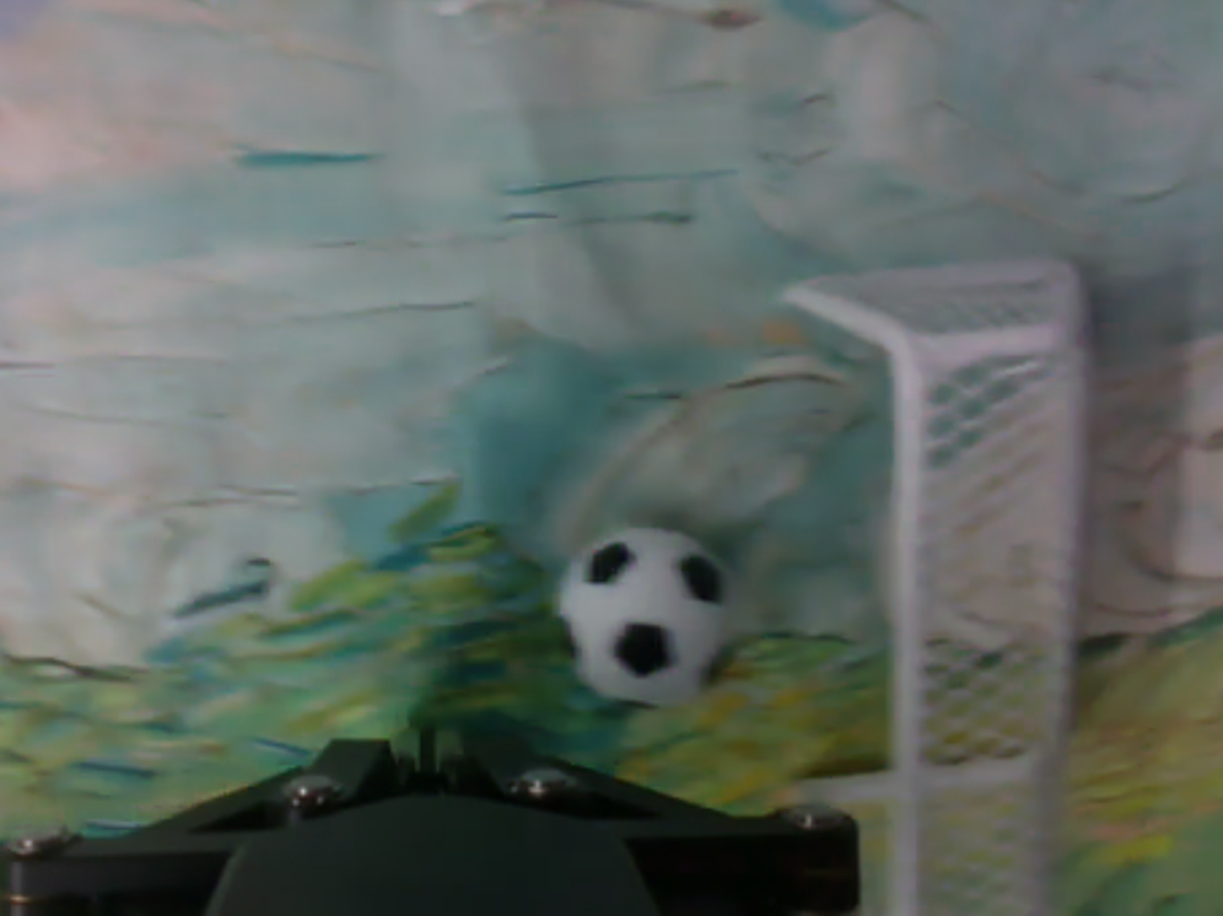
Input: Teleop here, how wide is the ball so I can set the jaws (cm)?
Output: around 3.1 centimetres
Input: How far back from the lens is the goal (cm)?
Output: around 25.2 centimetres
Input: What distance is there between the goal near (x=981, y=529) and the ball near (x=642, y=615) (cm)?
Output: around 8.1 centimetres
